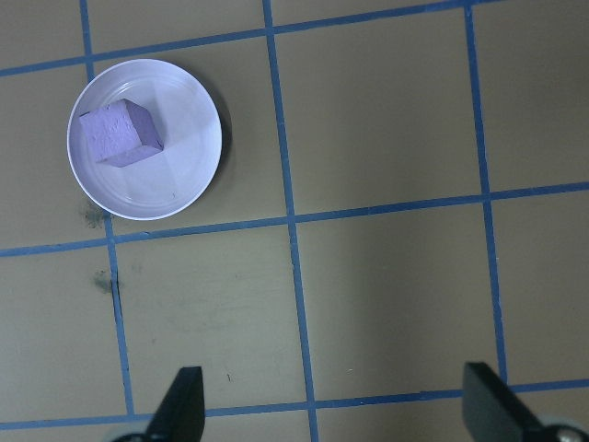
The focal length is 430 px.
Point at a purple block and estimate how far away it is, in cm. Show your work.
Pixel: (120, 133)
Edges: (88, 146), (153, 120)
Apparent size = √((153 - 88)² + (146 - 120)²) = 70 px
True size ≈ 8.4 cm
Distance = focal length × true size / apparent size = 430 × 8.4 / 70 = 51.6 cm
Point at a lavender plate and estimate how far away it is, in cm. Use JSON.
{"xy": [188, 124], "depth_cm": 54.3}
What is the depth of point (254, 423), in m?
0.549
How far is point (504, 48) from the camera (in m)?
0.515
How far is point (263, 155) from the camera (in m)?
0.541
